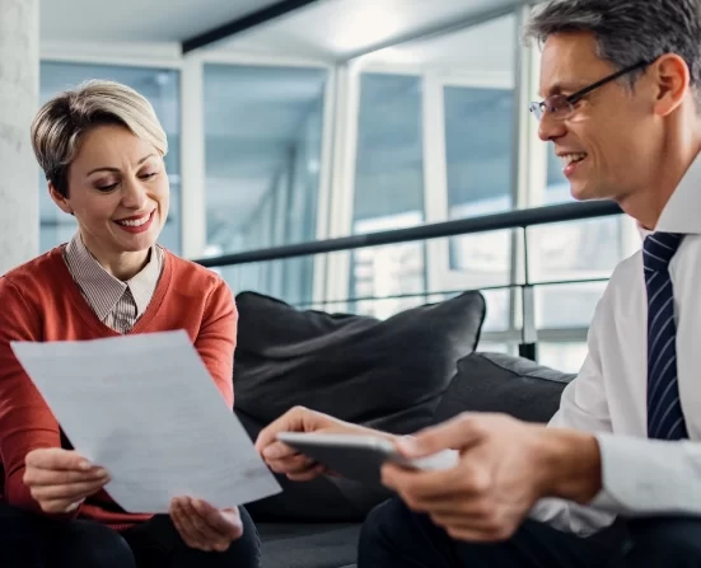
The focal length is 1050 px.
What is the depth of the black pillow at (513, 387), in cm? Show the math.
Endpoints: (434, 420), (574, 375)
Real span ≈ 28.0 cm
Span in pixels = sqrt((574 - 434)^2 + (420 - 375)^2) = 147 px
Distance = focal length * real span / span in pixels = 1050 * 28.0 / 147 = 200.0 cm
